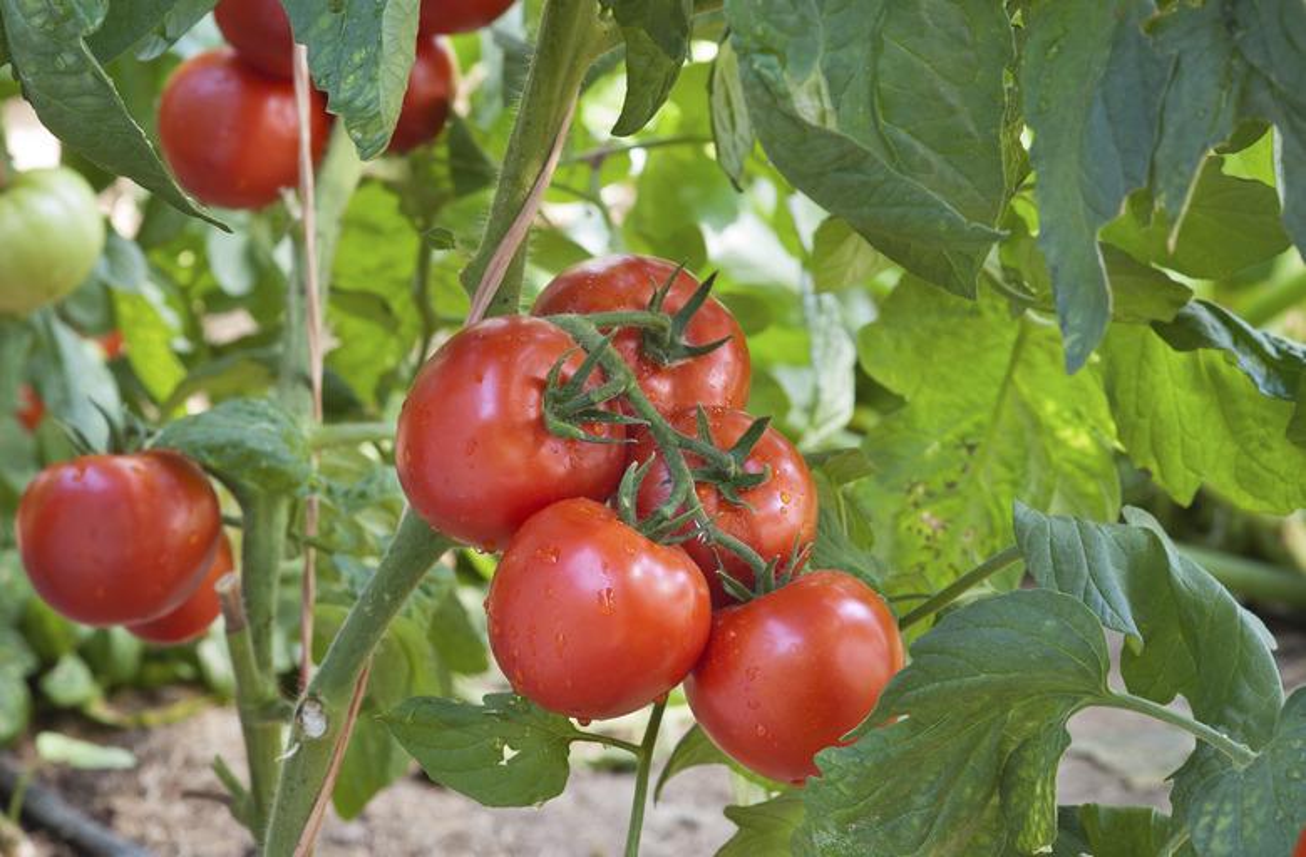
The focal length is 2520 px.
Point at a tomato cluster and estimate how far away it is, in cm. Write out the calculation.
Pixel: (617, 573)
Opposite edges: (476, 327), (832, 744)
Span in pixels = √((832 - 476)² + (744 - 327)²) = 548 px
True span ≈ 15.8 cm
Distance from the camera = focal length × true span / span in pixels = 2520 × 15.8 / 548 = 72.7 cm
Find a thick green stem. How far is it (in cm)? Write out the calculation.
Pixel: (345, 678)
Opposite edges: (265, 852), (419, 518)
Span in pixels = √((419 - 265)² + (852 - 518)²) = 368 px
True span ≈ 12.2 cm
Distance from the camera = focal length × true span / span in pixels = 2520 × 12.2 / 368 = 83.5 cm
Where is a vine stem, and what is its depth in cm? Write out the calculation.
Pixel: (1186, 725)
Opposite edges: (1109, 695), (1254, 757)
Span in pixels = √((1254 - 1109)² + (757 - 695)²) = 158 px
True span ≈ 4.4 cm
Distance from the camera = focal length × true span / span in pixels = 2520 × 4.4 / 158 = 70.2 cm
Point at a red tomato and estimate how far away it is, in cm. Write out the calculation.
Pixel: (496, 434)
Opposite edges: (479, 546), (514, 317)
Span in pixels = √((514 - 479)² + (546 - 317)²) = 232 px
True span ≈ 6.7 cm
Distance from the camera = focal length × true span / span in pixels = 2520 × 6.7 / 232 = 72.8 cm
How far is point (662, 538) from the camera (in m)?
0.719
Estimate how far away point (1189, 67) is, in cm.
61.6
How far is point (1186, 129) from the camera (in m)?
0.612
